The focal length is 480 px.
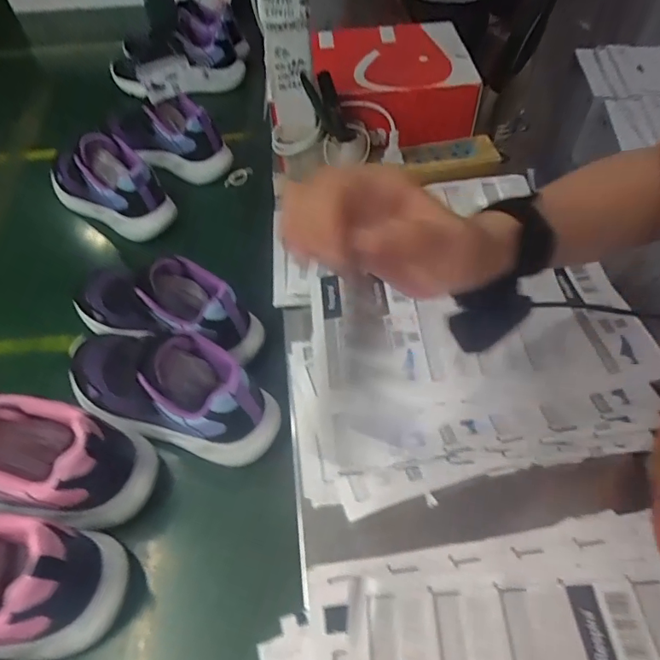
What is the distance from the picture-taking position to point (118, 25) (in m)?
1.017

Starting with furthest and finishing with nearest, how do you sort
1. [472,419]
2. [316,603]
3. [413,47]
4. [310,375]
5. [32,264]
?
[32,264] > [413,47] > [310,375] > [472,419] > [316,603]

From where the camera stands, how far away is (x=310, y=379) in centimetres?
42.3

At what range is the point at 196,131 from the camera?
0.600 meters

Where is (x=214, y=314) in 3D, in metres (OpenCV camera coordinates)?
(-0.102, -0.014, 0.425)

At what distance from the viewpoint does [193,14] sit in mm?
782

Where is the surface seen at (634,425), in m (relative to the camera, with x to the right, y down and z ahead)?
(0.237, 0.075, 0.375)

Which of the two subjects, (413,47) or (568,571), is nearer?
(568,571)

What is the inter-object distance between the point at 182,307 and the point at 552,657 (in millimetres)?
394

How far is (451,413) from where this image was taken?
389 mm

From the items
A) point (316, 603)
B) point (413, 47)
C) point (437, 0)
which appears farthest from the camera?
point (437, 0)

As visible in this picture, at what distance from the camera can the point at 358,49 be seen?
2.028 ft

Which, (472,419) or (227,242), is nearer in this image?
(472,419)

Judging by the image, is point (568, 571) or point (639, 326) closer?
point (568, 571)

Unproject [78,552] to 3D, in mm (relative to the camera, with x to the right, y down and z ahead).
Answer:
(-170, 150, 325)

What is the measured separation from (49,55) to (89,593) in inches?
39.30

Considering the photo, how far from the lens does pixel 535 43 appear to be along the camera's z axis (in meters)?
0.906

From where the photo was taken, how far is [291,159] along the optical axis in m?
0.551

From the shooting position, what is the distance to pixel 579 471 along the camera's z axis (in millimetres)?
387

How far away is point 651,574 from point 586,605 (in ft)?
0.165

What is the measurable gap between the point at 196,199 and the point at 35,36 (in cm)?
78.7

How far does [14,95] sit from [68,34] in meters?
0.190

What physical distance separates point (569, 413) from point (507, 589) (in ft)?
0.474
